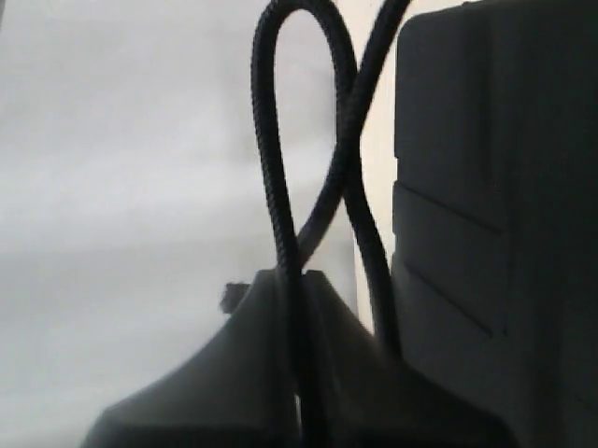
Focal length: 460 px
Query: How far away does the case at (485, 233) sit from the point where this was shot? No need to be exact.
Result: Looks like 160 mm.
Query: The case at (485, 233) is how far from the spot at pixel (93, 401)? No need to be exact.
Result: Best guess: 402 mm.
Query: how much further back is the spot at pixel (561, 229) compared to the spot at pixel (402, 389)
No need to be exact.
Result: Just about 65 mm.
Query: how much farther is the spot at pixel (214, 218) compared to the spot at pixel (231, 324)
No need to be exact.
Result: Around 358 mm deeper.
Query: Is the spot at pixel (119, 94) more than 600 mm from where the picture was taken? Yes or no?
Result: no
